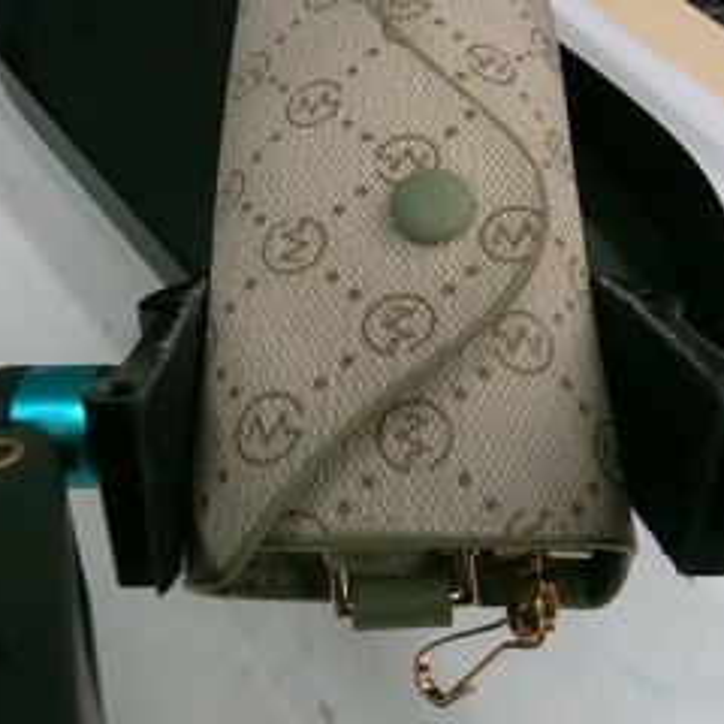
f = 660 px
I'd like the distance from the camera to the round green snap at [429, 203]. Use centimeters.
Approximately 8.7 centimeters.

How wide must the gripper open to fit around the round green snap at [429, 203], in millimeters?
roughly 11 millimeters

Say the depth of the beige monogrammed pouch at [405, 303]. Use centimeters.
It's about 8.6 centimeters away.

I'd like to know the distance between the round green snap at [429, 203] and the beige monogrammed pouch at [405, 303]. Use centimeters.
I get 1.4 centimeters.

